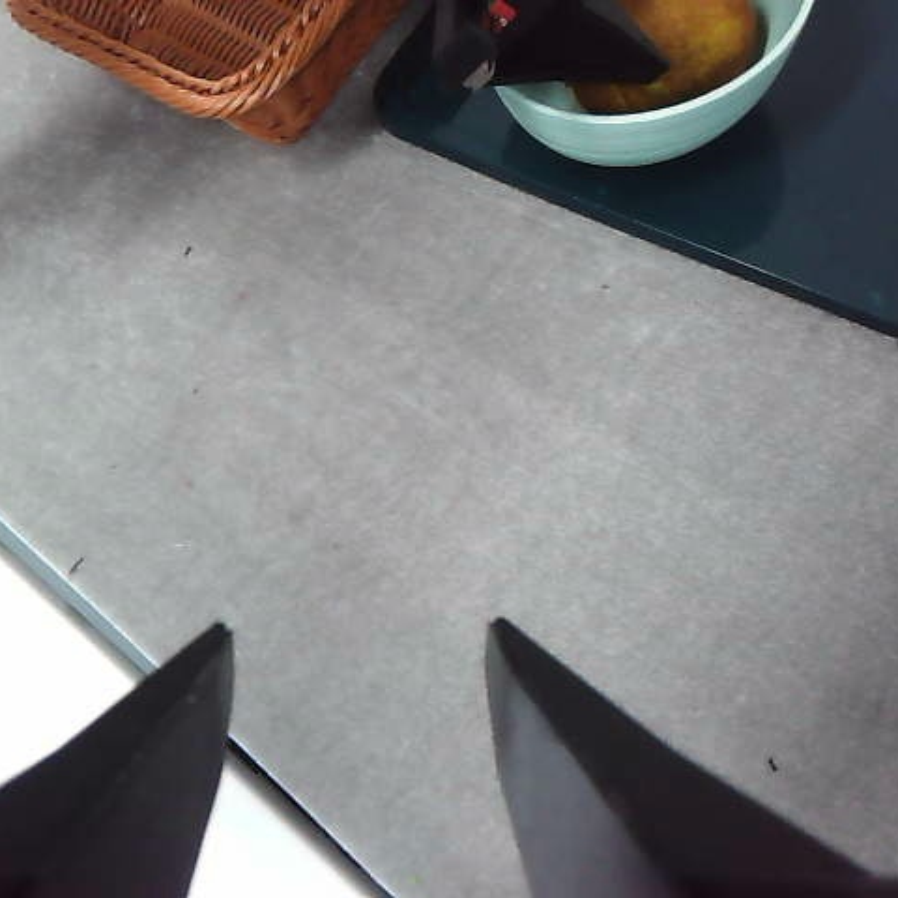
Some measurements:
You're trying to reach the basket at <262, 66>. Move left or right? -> Left, that's it.
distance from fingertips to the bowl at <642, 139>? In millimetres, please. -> 246 mm.
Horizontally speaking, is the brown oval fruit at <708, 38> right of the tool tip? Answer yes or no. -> Yes.
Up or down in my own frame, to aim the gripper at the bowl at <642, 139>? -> In the tool frame, the vertical direction toward the bowl at <642, 139> is up.
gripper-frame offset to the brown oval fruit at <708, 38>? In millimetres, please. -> You'd move 128 mm to the right, 99 mm up and 236 mm forward.
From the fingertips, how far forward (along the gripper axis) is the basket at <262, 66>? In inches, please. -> Approximately 10.7 in.
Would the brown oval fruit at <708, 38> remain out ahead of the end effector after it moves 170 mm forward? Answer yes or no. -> Yes.
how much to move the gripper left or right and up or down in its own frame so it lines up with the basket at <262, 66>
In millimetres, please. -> The sideways and vertical offset from the gripper's axis to the basket at <262, 66> is 38 mm to the left and 92 mm up.
